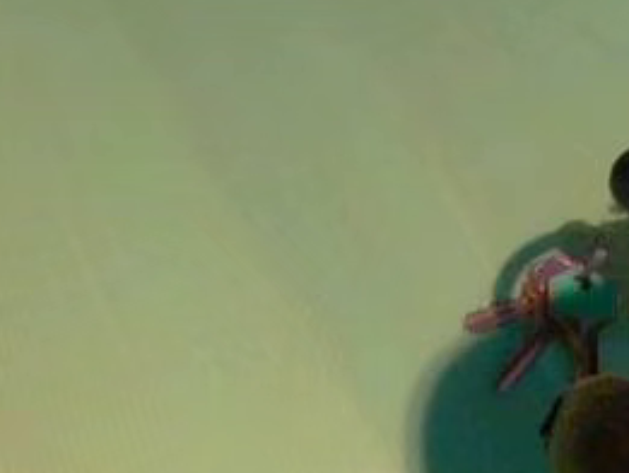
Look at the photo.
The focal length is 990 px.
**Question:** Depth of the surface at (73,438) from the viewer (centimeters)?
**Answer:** 27.1 cm.

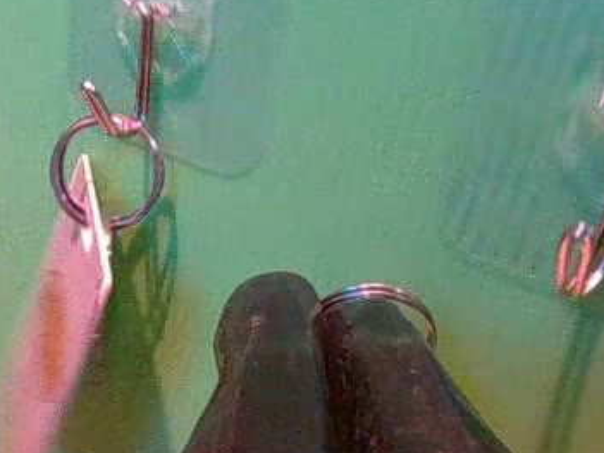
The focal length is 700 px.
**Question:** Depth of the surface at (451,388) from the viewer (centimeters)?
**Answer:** 7.4 cm.

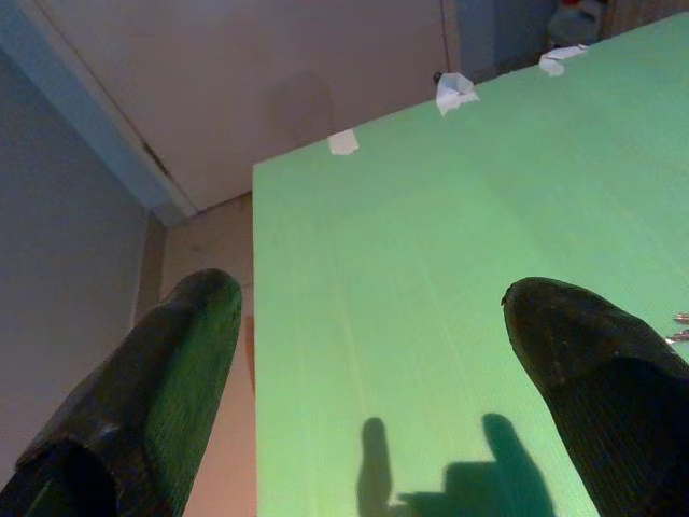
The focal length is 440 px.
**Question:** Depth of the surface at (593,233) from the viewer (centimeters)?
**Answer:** 33.6 cm.

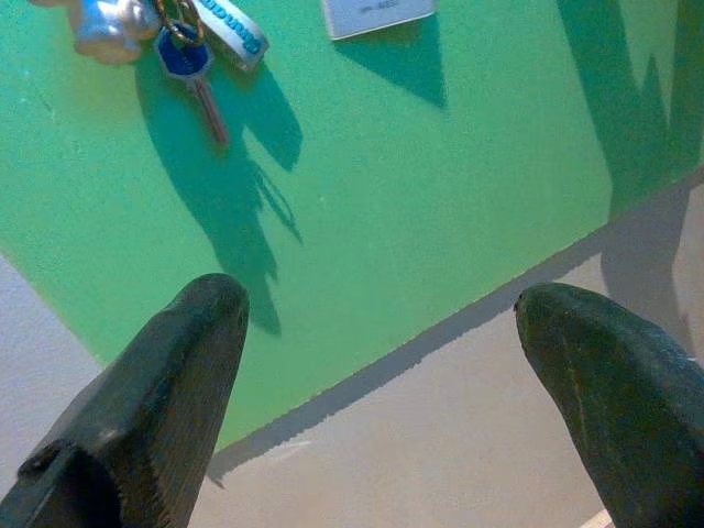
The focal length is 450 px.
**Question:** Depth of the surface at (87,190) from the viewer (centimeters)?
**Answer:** 18.2 cm.

